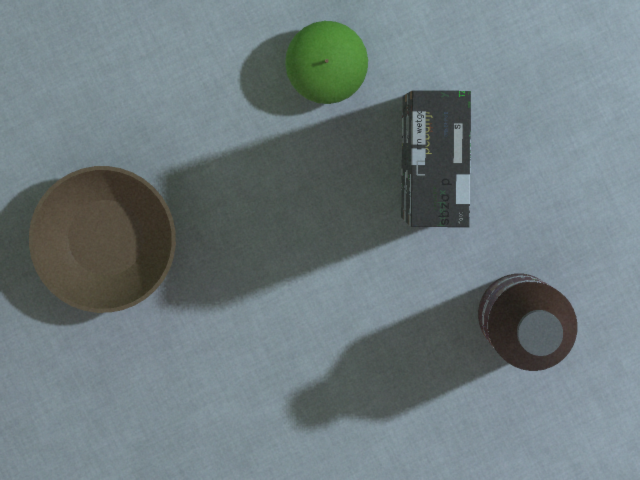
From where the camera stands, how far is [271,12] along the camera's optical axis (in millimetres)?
1796

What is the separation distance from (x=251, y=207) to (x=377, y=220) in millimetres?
94

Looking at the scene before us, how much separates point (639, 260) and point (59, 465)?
45.8 cm

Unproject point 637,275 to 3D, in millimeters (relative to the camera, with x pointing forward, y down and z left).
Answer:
(1803, 26, -236)

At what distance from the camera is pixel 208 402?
1.81 meters

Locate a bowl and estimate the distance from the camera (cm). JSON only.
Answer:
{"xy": [102, 239], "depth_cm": 179.9}

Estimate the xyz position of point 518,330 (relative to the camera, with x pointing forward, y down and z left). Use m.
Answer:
(1.623, 0.061, -0.133)

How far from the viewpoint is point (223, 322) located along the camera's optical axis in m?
1.80

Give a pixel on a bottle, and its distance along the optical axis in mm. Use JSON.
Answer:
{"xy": [527, 322], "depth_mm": 1622}

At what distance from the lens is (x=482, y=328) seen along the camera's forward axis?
5.798ft

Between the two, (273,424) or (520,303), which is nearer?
(520,303)

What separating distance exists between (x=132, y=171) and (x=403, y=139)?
0.20 meters

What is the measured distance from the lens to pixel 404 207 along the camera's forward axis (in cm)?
172.9

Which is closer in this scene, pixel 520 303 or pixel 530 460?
pixel 520 303

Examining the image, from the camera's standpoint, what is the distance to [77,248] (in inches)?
70.83

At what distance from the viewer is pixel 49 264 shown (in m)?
1.78

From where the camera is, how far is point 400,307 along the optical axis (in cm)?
180.5

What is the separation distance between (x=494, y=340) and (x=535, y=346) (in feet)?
0.19
